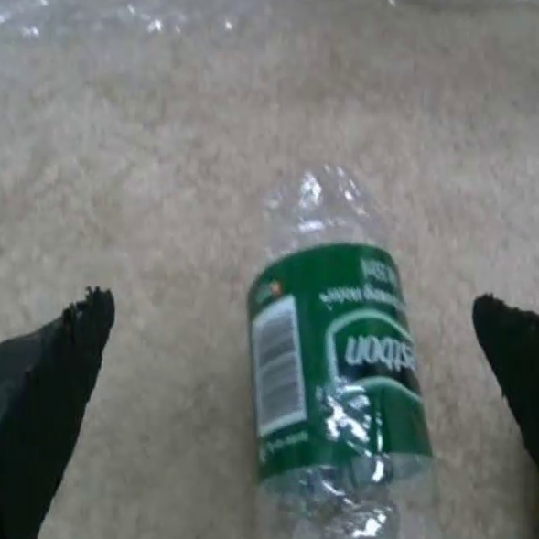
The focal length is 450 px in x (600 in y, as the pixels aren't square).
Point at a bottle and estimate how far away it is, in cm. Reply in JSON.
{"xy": [346, 507], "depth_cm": 13.2}
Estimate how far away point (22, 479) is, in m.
0.08
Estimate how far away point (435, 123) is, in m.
0.28
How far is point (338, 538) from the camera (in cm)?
13.1
